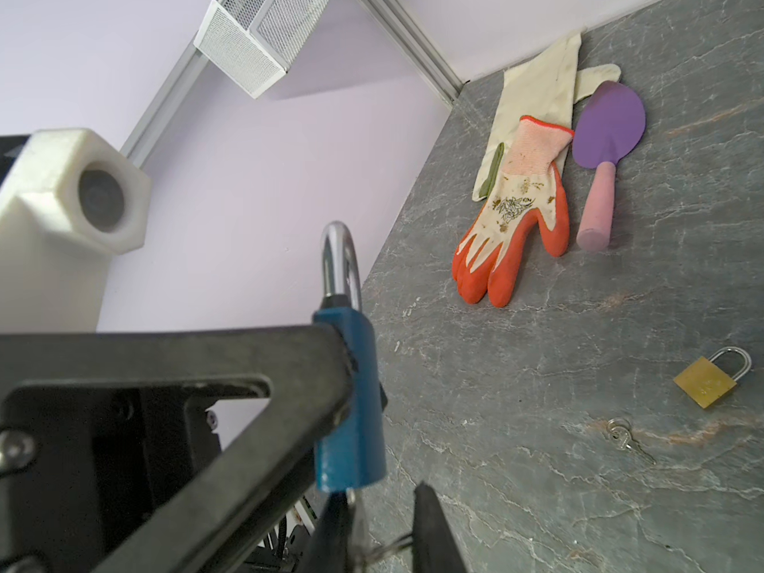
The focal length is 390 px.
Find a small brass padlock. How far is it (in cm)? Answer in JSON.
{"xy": [705, 382], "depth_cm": 25.3}
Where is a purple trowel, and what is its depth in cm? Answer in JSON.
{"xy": [610, 129], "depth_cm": 41.0}
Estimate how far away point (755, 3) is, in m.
0.360
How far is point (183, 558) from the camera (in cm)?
6.7
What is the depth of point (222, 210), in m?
0.605
